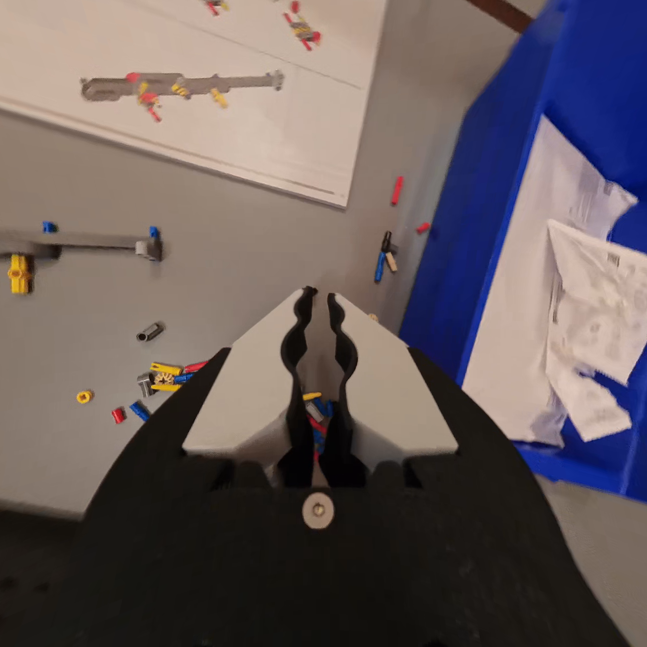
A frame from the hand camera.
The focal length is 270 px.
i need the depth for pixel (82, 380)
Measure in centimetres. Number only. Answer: 18.9
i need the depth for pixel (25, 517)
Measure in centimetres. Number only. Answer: 17.8
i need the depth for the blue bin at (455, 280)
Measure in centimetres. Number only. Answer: 16.4
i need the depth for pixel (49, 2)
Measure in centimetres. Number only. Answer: 17.9
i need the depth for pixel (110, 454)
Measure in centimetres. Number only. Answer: 19.2
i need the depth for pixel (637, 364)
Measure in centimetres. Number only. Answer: 22.1
